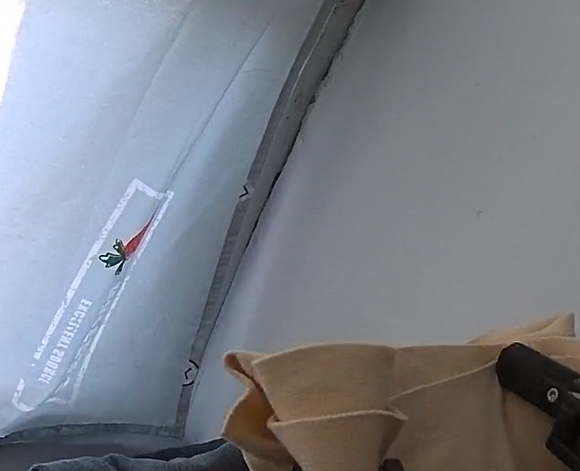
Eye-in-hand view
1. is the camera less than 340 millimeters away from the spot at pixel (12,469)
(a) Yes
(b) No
b
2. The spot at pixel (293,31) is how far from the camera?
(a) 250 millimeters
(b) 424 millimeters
b
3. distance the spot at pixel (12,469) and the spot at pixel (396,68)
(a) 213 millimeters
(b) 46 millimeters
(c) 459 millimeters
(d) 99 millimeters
c
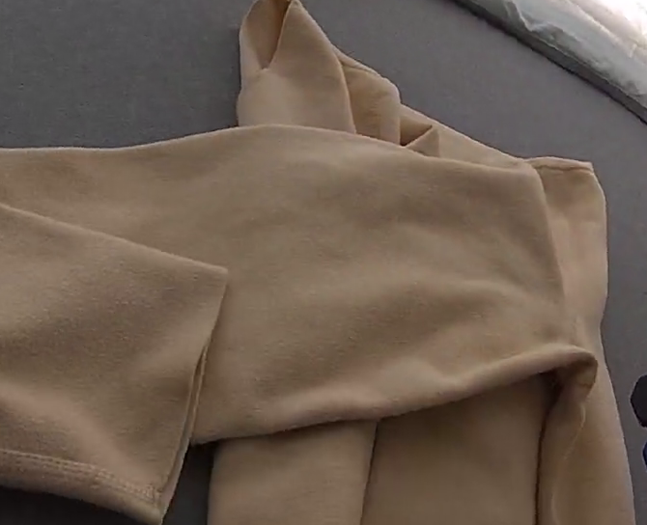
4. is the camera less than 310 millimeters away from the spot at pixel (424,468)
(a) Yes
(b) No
a
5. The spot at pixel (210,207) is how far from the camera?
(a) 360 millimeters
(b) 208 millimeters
b
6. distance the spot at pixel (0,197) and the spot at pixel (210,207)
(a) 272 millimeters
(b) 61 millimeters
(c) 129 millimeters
b
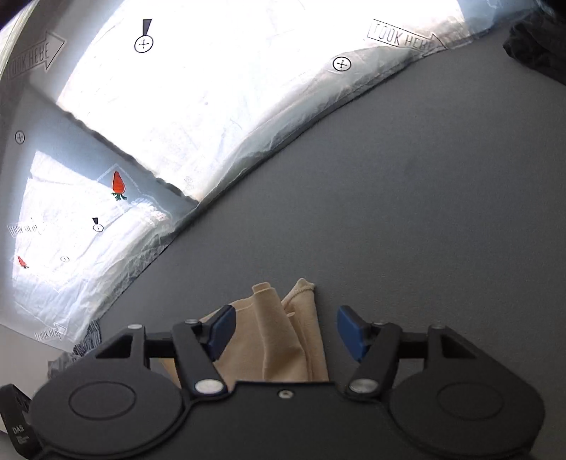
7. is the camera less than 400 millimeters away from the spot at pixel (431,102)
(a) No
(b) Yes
b
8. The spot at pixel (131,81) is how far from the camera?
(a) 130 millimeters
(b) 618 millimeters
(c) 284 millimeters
c
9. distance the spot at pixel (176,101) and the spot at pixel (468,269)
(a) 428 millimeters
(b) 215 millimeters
a
